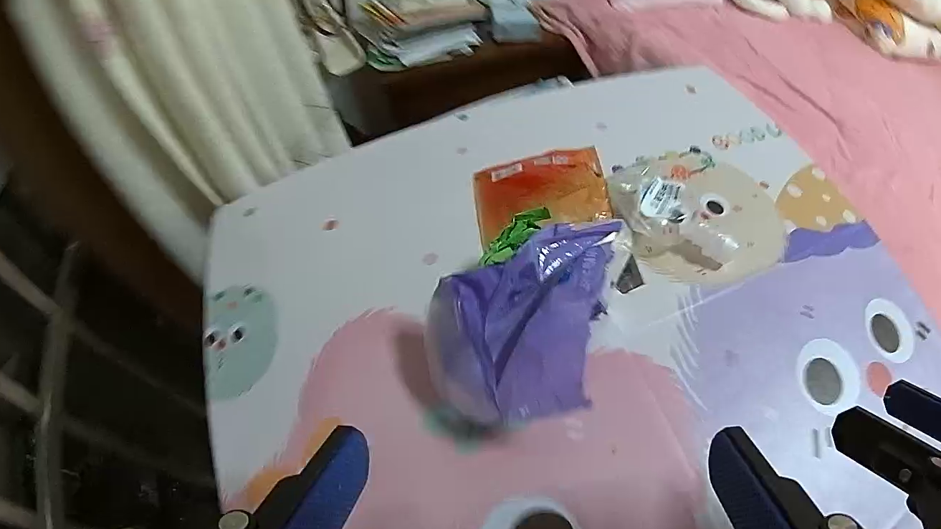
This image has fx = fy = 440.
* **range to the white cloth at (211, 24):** 0.31m
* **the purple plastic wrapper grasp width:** 0.10m
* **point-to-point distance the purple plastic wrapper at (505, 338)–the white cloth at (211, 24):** 0.48m
